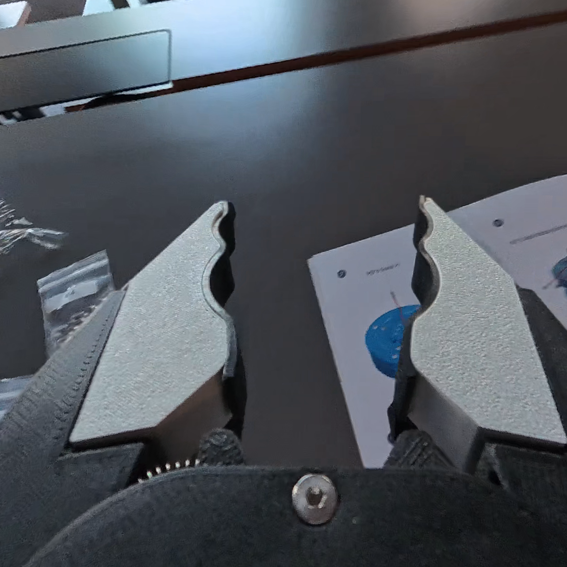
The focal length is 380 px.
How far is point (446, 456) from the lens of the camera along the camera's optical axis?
71mm

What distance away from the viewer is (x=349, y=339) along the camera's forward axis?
8.08 inches

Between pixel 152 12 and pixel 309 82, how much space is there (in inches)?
9.05

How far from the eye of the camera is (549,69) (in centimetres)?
27.5

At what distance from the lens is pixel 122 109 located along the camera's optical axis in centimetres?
32.9

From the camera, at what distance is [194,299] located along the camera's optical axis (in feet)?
0.302

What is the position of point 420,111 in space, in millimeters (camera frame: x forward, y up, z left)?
(274, 137, -110)

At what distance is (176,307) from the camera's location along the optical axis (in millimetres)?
90

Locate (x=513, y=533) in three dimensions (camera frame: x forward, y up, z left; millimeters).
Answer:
(48, -30, -29)

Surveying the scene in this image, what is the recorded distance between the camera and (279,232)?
244mm

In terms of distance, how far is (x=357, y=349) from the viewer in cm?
20.2

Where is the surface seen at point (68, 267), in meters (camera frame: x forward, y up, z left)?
(0.259, 0.014, 0.134)

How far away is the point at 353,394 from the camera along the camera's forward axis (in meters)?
0.193
